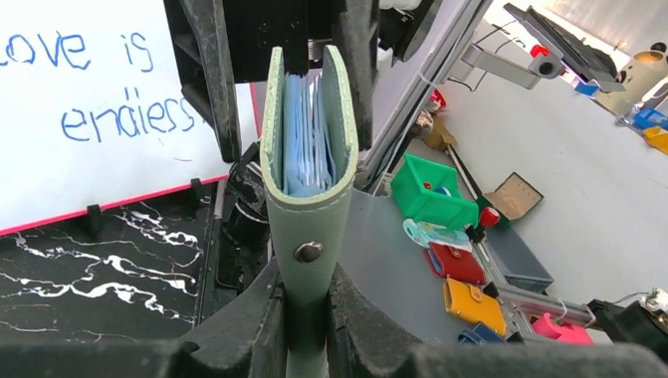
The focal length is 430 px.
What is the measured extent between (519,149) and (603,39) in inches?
33.11

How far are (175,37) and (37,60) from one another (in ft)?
1.22

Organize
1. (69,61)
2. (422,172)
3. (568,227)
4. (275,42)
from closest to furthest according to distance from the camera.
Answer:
(275,42), (69,61), (422,172), (568,227)

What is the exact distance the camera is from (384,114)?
839 millimetres

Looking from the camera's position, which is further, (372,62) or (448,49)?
(448,49)

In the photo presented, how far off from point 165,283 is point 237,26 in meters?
0.38

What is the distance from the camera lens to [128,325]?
43.2 cm

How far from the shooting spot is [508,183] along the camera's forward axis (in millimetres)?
2940

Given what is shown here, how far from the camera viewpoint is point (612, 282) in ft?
7.16

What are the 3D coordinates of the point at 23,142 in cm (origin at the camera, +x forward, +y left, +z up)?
(43.9, 32.9, 4.9)

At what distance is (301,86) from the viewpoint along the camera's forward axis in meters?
0.12

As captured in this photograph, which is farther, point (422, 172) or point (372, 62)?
point (422, 172)

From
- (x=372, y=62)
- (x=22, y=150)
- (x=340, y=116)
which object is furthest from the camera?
(x=22, y=150)

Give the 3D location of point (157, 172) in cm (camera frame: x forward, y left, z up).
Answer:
(56.6, 23.6, 2.2)

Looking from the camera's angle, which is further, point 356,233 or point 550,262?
point 550,262

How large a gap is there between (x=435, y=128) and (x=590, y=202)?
1.54 m

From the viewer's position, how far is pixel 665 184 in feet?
7.01

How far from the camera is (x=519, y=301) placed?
0.80 metres

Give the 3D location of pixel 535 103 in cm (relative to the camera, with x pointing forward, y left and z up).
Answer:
(298.2, -134.9, 56.9)

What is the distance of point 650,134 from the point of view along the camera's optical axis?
2306mm

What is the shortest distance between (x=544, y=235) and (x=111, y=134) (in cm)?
261.9

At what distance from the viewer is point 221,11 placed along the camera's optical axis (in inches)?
6.01

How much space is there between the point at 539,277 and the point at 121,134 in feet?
7.95
